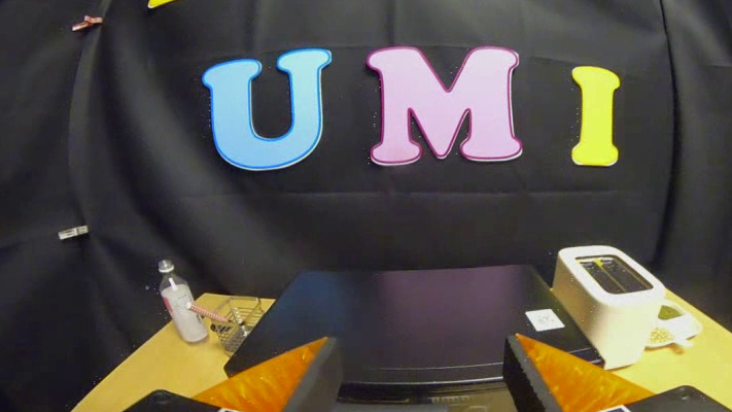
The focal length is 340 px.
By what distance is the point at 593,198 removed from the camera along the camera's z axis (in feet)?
2.42

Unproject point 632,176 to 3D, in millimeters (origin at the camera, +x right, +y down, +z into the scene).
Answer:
(733, -95, 721)

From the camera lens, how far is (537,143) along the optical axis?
725 mm

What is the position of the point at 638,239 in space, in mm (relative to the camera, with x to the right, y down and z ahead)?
(798, 119, 756)

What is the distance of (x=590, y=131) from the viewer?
70.9cm

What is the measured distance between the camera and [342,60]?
0.72m

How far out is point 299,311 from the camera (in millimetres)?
340

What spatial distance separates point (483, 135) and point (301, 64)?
18.59 inches

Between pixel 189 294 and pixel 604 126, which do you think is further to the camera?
pixel 604 126

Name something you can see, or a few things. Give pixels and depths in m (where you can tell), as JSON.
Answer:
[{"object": "small white dish", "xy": [671, 329], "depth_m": 0.337}, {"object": "small wire basket", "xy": [240, 318]}, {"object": "clear bottle", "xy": [179, 301]}, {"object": "black toaster oven", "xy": [411, 325], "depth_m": 0.292}, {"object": "white pop-up toaster", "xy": [607, 301], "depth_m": 0.322}]

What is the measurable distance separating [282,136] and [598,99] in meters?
0.81

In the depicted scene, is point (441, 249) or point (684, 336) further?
point (441, 249)

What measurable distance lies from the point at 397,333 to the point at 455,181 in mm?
541

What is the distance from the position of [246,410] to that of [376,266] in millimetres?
721

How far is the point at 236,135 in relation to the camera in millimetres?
760

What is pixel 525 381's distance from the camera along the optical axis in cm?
9.4

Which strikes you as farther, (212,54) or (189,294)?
(212,54)

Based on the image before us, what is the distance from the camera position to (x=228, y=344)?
1.685 ft
